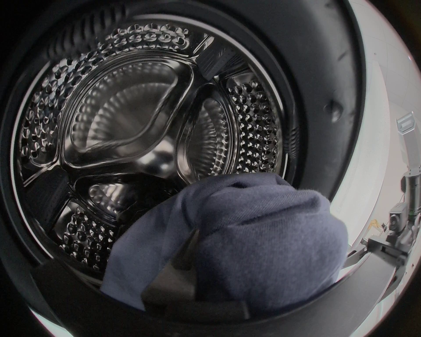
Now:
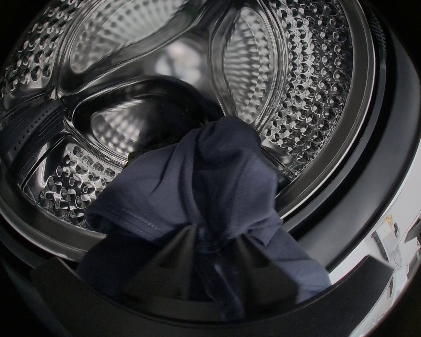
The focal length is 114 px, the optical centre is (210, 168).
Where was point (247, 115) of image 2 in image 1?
hidden
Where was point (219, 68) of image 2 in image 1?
[184, 159]
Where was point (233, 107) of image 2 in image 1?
[196, 182]
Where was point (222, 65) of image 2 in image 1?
[186, 157]
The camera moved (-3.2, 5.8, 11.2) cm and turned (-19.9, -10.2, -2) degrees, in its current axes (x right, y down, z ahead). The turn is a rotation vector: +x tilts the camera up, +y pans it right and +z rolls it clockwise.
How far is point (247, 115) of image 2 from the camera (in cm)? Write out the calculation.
Match in image 1: hidden, so can't triangulate
Depth by eye ~ 27.6 cm
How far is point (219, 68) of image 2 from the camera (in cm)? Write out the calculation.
Match in image 1: (184, 159)
Lens distortion: too large to triangulate
Depth by eye ~ 16.5 cm
